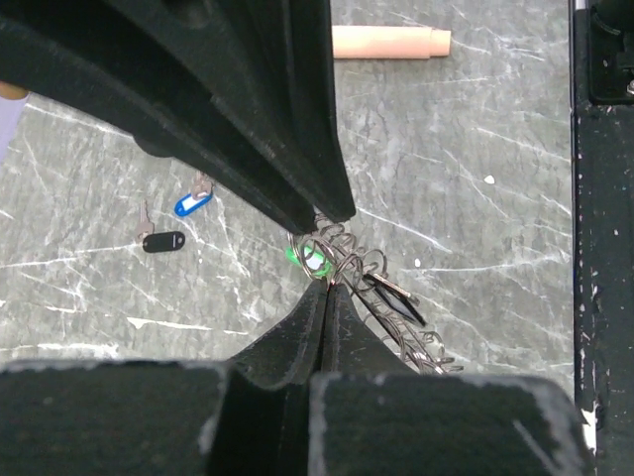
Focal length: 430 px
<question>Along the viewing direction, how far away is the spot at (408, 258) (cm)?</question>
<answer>Roughly 39.9 cm.</answer>
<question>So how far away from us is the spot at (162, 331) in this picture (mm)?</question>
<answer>The spot at (162, 331) sits about 451 mm away.</answer>
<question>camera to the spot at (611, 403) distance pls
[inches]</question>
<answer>The spot at (611, 403) sits about 12.3 in away.</answer>
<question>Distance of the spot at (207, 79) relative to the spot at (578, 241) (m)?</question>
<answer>About 0.365 m apart.</answer>
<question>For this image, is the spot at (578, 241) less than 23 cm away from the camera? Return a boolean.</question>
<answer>false</answer>
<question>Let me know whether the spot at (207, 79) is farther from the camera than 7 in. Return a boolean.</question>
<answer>false</answer>
